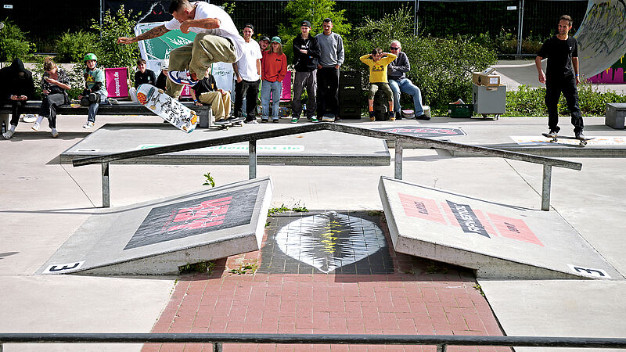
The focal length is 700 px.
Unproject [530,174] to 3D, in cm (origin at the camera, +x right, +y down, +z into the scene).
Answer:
(318, -3, 1028)

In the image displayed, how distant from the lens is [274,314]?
5203 mm

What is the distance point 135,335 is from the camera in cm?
281

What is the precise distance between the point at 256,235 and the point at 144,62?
30.5 feet

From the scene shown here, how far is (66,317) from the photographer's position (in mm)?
5090

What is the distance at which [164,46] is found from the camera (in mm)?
16438

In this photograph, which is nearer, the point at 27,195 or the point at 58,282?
the point at 58,282

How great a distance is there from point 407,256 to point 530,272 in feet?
3.71

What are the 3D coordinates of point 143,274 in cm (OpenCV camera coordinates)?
(-146, 84, 606)

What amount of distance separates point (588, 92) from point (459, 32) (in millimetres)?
12296

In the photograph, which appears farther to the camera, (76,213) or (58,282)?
(76,213)

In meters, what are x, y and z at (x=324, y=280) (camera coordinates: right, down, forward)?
(0.10, 0.88, 5.93)

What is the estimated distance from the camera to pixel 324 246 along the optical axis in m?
6.79

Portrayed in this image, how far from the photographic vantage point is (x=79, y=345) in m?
4.64

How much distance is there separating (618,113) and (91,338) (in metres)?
13.0

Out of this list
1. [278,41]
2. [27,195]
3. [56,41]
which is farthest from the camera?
[56,41]

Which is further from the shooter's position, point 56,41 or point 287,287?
point 56,41

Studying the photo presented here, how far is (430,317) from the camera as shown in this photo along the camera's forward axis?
5152mm

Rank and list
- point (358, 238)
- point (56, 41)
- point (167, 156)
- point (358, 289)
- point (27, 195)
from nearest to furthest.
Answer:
point (358, 289)
point (358, 238)
point (27, 195)
point (167, 156)
point (56, 41)

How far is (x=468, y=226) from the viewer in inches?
263

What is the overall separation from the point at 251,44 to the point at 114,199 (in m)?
5.33

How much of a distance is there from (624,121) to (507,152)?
736 centimetres

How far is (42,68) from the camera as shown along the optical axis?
772 inches
